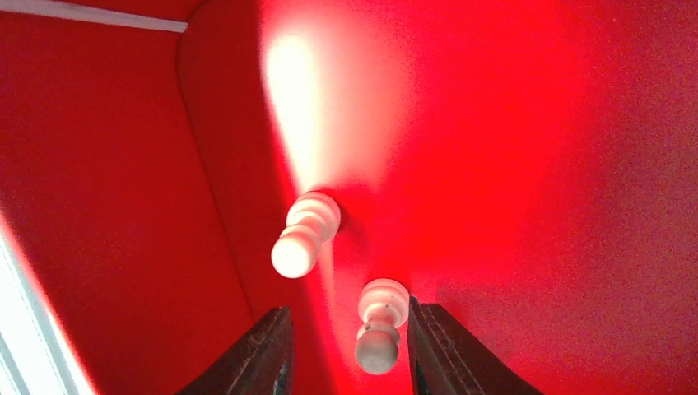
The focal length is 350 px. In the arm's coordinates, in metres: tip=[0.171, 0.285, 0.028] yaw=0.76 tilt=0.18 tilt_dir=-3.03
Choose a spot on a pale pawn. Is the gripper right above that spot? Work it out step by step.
Pale pawn: at (379, 325)
Where the gripper would land: (357, 326)
Offset right in the image ~ 0.006 m
Offset up in the image ~ 0.000 m
Image right, in the arm's axes = (cos(yaw), sin(yaw)) = (cos(0.76), sin(0.76)) = (0.725, 0.689)
Image up, in the arm's axes = (-sin(yaw), cos(yaw)) = (-0.689, 0.725)
Move = offset right * image right + offset up * image up = 0.006 * (0.725, 0.689) + 0.000 * (-0.689, 0.725) = (0.004, 0.004) m
New position = tip + move = (0.171, 0.285) + (0.004, 0.004) = (0.175, 0.289) m
Length of the move = sqrt(0.004**2 + 0.004**2) = 0.006 m
Lined up (within 0.02 m)? 0.006 < 0.02, so yes
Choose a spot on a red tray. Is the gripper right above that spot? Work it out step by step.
Red tray: at (535, 206)
Where the gripper would land: (357, 326)
Offset right in the image ~ 0.046 m
Offset up in the image ~ 0.029 m
Image right, in the arm's axes = (cos(yaw), sin(yaw)) = (cos(0.76), sin(0.76)) = (0.725, 0.689)
Image up, in the arm's axes = (-sin(yaw), cos(yaw)) = (-0.689, 0.725)
Move = offset right * image right + offset up * image up = 0.046 * (0.725, 0.689) + 0.029 * (-0.689, 0.725) = (0.013, 0.053) m
New position = tip + move = (0.171, 0.285) + (0.013, 0.053) = (0.184, 0.338) m
Length of the move = sqrt(0.013**2 + 0.053**2) = 0.055 m
Lined up (within 0.02 m)? 0.055 >= 0.02, so no
